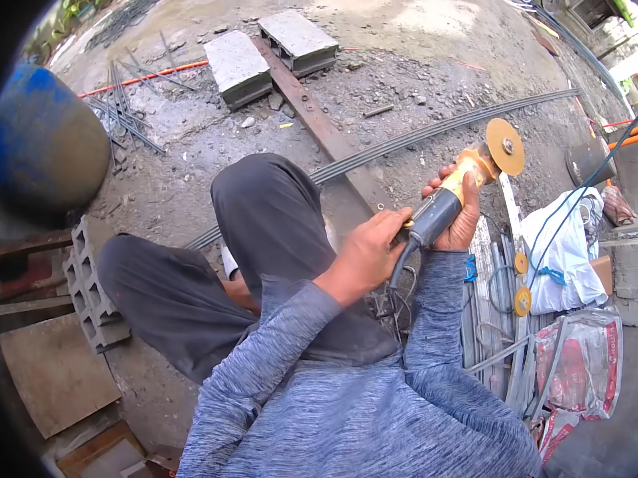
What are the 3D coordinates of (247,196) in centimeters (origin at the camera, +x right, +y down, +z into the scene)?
(-8.9, -5.1, 29.1)

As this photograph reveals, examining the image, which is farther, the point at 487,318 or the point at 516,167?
the point at 487,318

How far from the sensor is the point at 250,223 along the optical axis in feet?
0.99

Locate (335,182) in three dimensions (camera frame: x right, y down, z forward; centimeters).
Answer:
(5.5, -18.8, 80.3)

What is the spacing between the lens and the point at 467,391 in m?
0.25

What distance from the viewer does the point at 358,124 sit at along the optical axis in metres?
0.83

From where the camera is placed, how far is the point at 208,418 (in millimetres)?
211

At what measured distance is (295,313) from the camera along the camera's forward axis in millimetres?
300

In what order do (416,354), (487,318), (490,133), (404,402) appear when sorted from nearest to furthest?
1. (404,402)
2. (490,133)
3. (416,354)
4. (487,318)

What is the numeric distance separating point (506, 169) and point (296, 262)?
0.36m

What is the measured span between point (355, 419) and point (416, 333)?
205mm

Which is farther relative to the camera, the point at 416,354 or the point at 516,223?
the point at 516,223

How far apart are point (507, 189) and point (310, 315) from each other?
875mm

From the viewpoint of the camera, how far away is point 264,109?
830 mm

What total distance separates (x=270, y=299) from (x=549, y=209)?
39.69 inches

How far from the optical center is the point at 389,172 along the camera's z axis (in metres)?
0.82

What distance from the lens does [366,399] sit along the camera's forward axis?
0.25 metres

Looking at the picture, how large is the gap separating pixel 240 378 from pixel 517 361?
0.87 metres

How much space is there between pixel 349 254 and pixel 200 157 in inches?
30.29

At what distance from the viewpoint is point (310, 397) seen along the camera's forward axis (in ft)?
0.88

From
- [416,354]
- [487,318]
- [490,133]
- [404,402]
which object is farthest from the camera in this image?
[487,318]

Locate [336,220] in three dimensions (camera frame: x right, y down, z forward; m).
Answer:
(0.055, -0.058, 0.776)

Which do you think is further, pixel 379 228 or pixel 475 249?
pixel 475 249
